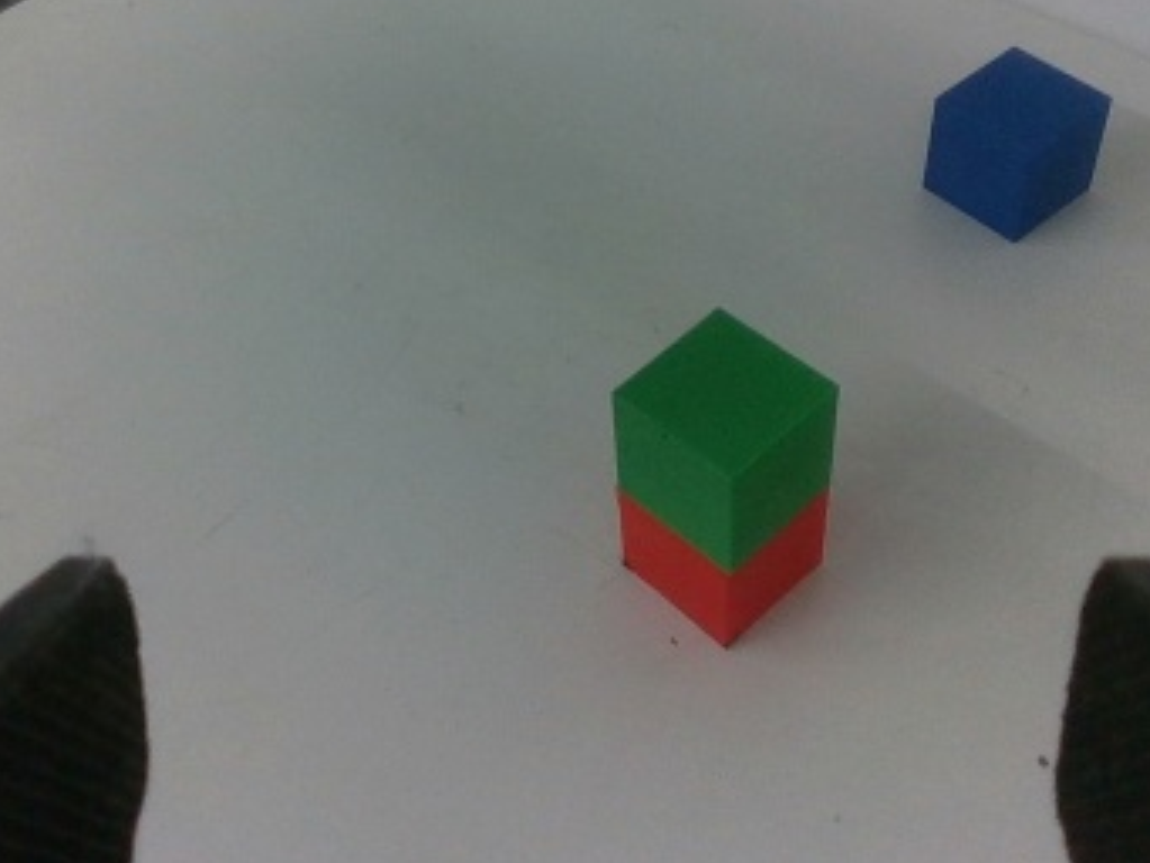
Prompt: Grasp planning: width of the blue cube at (1016,119)?
Response: 75mm

Prompt: Of the blue cube at (1016,119) and the green cube at (726,406), which lies nearer to the camera?
Response: the green cube

Prompt: Width of the green cube at (726,406) please.
Response: 68mm

